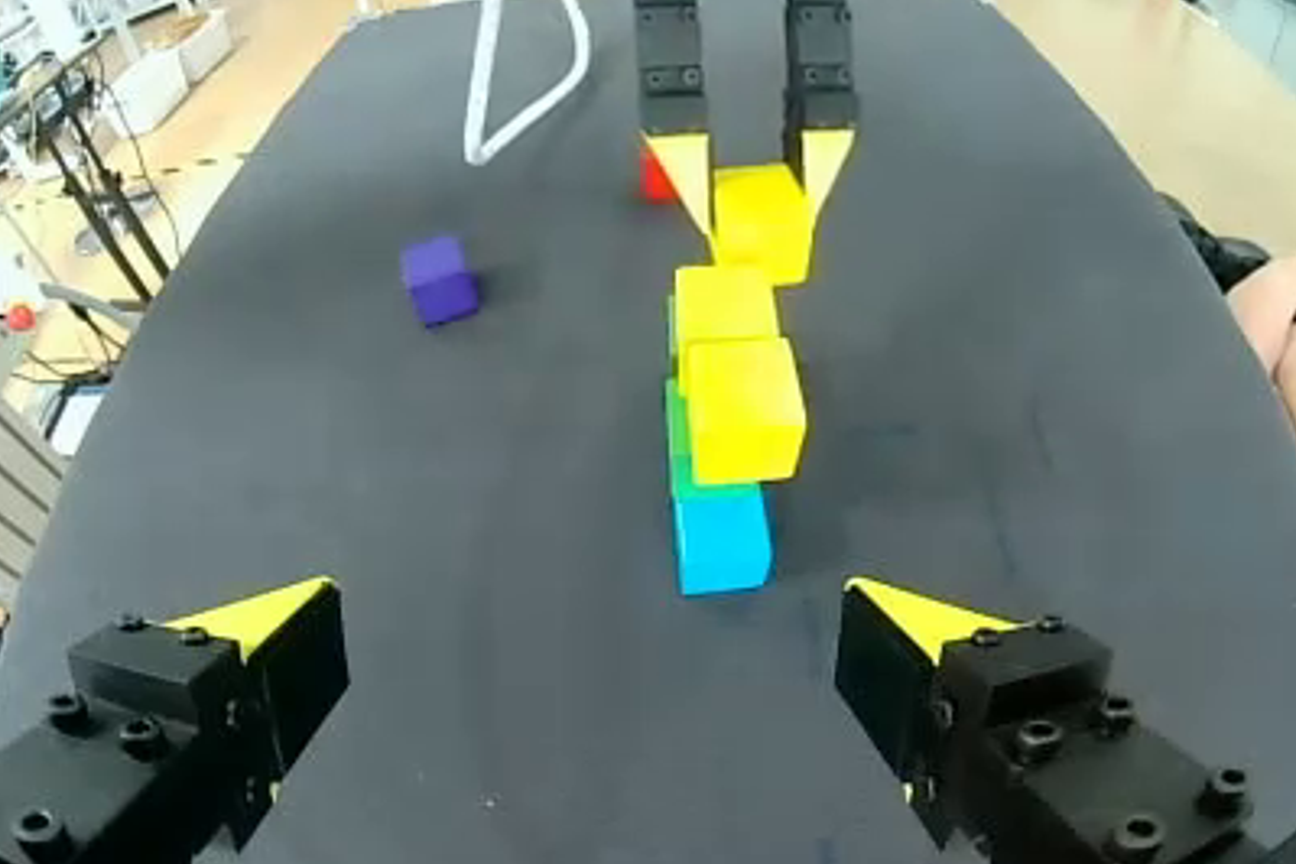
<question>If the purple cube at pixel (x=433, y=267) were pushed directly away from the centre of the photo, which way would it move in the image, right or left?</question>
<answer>Left.</answer>
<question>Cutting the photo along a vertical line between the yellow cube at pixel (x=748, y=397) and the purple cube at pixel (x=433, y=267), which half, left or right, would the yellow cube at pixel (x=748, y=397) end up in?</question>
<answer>Right.</answer>
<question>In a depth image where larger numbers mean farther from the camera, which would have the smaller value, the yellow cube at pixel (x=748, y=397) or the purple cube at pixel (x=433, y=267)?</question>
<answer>The yellow cube.</answer>
